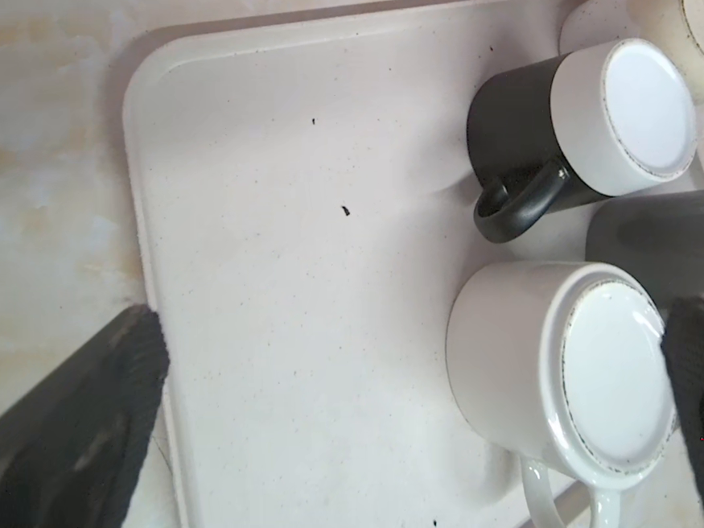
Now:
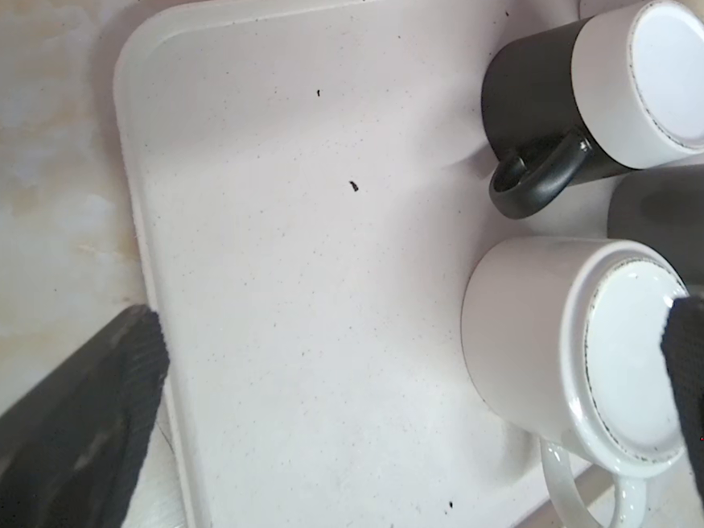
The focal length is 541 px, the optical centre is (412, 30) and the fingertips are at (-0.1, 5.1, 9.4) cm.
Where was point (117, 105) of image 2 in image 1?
[125, 130]
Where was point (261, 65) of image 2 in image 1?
[260, 93]
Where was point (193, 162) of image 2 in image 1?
[195, 186]
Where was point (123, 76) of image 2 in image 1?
[131, 103]
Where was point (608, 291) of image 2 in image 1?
[584, 310]
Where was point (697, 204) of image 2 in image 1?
[669, 231]
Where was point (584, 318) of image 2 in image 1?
[561, 336]
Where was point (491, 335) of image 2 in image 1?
[475, 354]
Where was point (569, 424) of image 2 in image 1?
[549, 439]
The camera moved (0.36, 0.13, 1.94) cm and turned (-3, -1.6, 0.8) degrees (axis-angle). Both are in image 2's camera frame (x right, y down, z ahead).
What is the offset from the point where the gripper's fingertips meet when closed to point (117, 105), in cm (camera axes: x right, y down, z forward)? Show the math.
In image 1: (125, 130)
Lens distortion: small
Without the rotation = (125, 130) rotated by (3, 1.6, -0.8) degrees = (148, 104)
Disparity in x = 148 − 117 = 31 px
Pixels from centre = 148 − 412 = -264 px
Depth = (focal length × move right − pixels from centre × move ahead) / disparity = (541 × 0.36 − (-264) × 1.94) / 31 = (194.76 − (-512.16)) / 31 = 706.92 / 31 = 22.8 cm
Right of the camera ≈ -12.5 cm
Down from the camera ≈ 3.0 cm
From the fingertips = (right, down, depth) − fingertips = (-12.5, 3.0, 22.8) − (-0.1, 5.1, 9.4) = (-12.4, -2.1, 13.4) cm
Between the fingers? no
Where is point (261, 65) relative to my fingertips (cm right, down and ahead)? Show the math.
In image 1: (260, 93)
Lens distortion: small
Without the rotation = (260, 93) rotated by (3, 1.6, -0.8) degrees = (278, 66)
Disparity in x = 278 − 261 = 17 px
Pixels from centre = 278 − 412 = -134 px
Depth = (focal length × move right − pixels from centre × move ahead) / disparity = (541 × 0.36 − (-134) × 1.94) / 17 = (194.76 − (-259.96)) / 17 = 454.72 / 17 = 26.7 cm
Right of the camera = (x − centre x) × depth / focal length = (261 − 412) × 26.7 / 541 = -7.5 cm
Down from the camera = (y − centre y) × depth / focal length = (65 − 30) × 26.7 / 541 = 1.7 cm
From the fingertips = (right, down, depth) − fingertips = (-7.5, 1.7, 26.7) − (-0.1, 5.1, 9.4) = (-7.4, -3.4, 17.3) cm
Between the fingers? no
